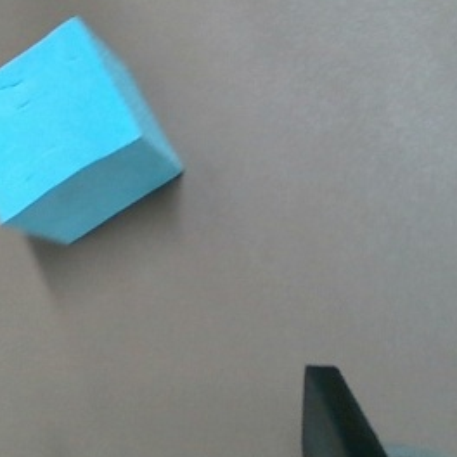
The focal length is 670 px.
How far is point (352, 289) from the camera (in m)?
0.263
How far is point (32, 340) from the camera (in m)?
0.296
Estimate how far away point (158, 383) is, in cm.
27.5
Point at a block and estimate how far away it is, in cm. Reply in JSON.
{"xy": [66, 142], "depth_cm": 25.1}
